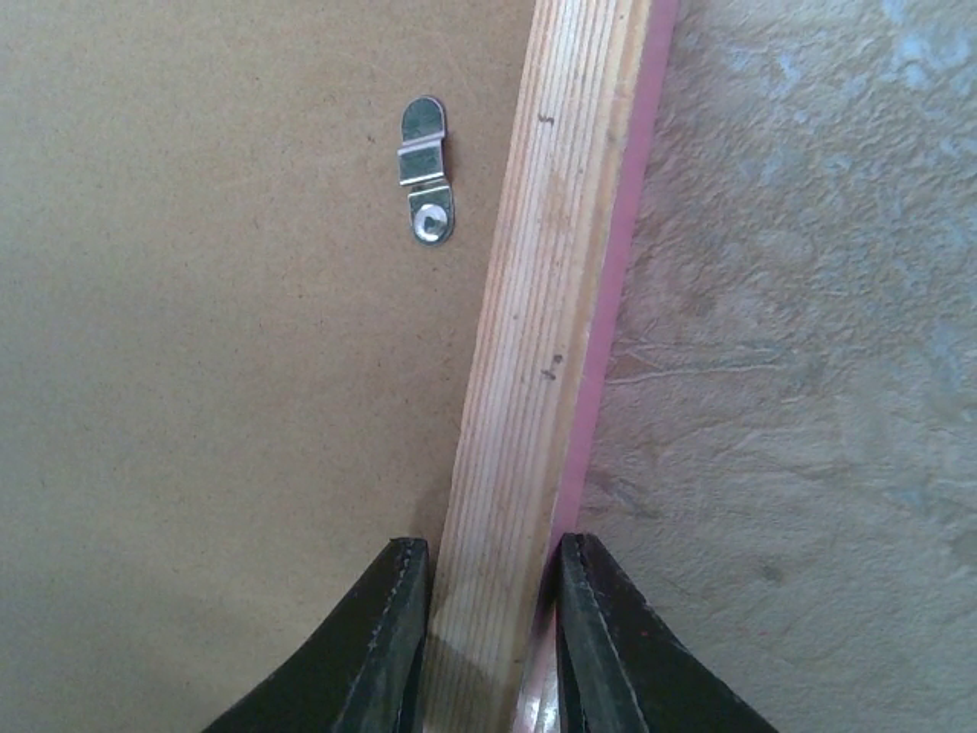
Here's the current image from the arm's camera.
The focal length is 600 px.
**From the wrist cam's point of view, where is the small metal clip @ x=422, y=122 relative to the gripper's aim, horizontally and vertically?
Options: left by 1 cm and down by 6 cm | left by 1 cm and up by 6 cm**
left by 1 cm and up by 6 cm

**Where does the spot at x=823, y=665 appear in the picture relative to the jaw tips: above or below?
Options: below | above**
below

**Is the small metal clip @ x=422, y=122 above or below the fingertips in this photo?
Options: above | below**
above

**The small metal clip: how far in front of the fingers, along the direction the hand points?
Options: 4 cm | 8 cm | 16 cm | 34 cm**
4 cm

